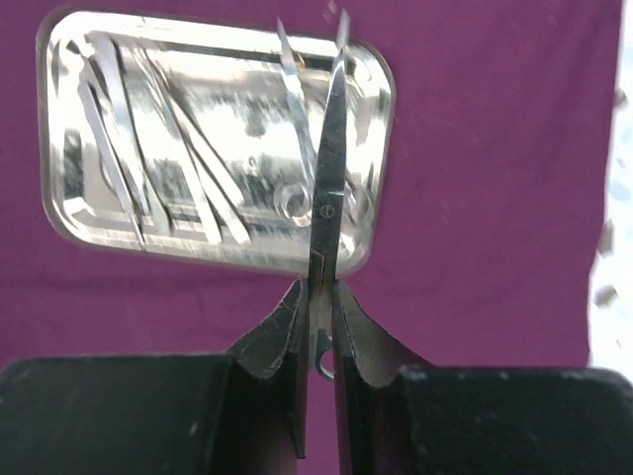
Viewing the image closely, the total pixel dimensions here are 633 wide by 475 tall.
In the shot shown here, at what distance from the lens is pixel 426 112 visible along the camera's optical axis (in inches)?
10.69

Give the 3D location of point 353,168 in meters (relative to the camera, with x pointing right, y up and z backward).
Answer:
(0.021, 0.054, -0.281)

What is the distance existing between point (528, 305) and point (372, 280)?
4.86 inches

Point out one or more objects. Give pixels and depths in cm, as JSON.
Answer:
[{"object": "tray", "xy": [384, 109], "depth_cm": 27.1}]

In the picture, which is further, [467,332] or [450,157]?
[467,332]

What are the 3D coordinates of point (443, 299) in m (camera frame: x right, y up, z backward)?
(0.093, -0.043, -0.302)

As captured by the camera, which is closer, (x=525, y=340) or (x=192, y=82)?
(x=192, y=82)

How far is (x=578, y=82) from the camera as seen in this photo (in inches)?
10.38

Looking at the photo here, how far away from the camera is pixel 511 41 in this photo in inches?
10.23

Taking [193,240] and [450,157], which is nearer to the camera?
[450,157]

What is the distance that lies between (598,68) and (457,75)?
0.10m

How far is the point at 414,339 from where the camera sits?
311mm

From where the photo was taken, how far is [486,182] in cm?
28.1

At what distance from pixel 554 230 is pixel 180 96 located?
0.29 m

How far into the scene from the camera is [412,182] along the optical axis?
28.3cm

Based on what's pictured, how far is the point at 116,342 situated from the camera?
0.32 metres

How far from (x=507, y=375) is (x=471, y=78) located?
0.910 ft

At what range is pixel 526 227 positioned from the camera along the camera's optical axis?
28.7 centimetres
